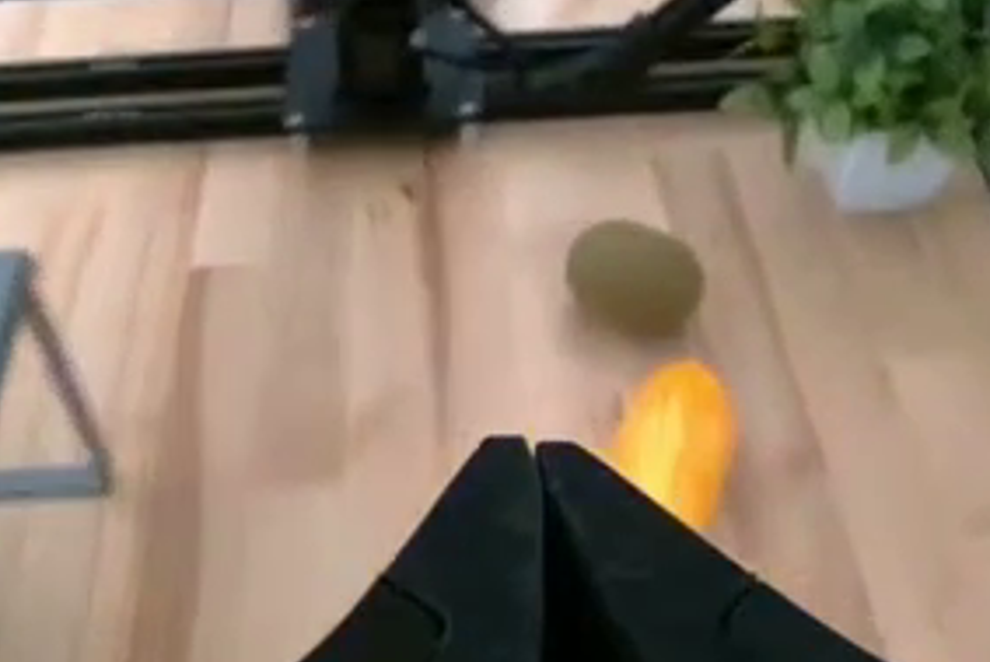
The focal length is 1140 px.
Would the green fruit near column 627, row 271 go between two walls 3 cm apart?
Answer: Nope.
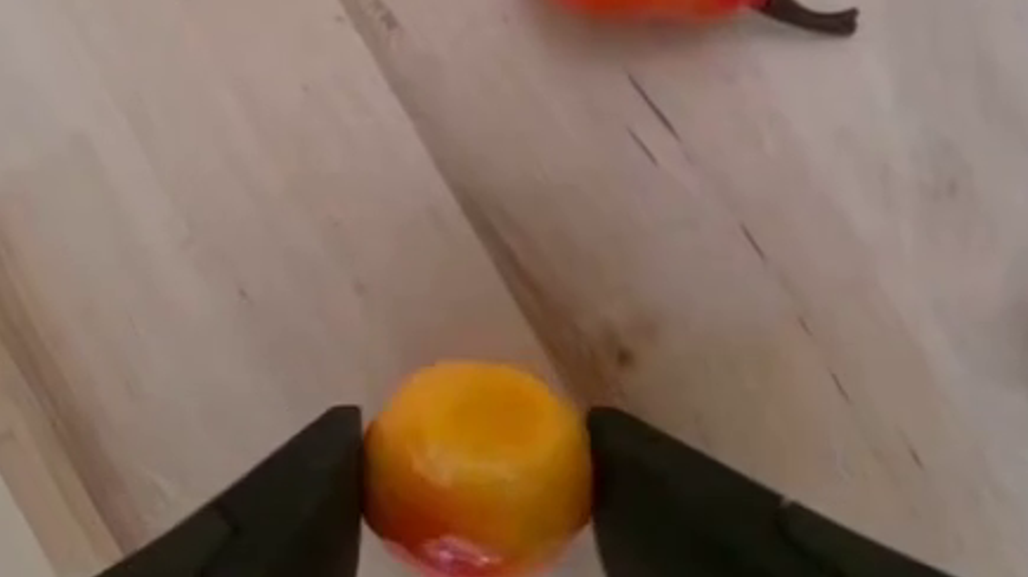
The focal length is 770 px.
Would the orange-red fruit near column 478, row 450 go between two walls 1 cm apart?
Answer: Nope.
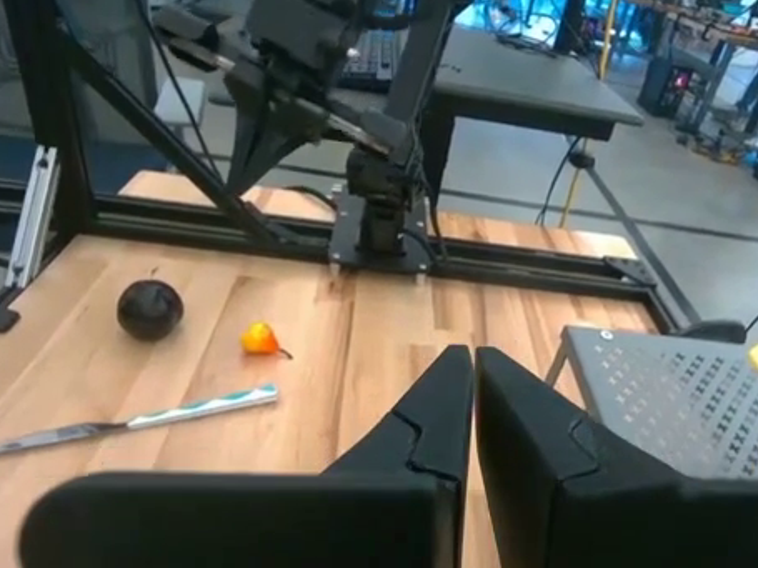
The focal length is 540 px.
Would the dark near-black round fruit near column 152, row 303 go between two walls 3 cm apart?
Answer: Nope.
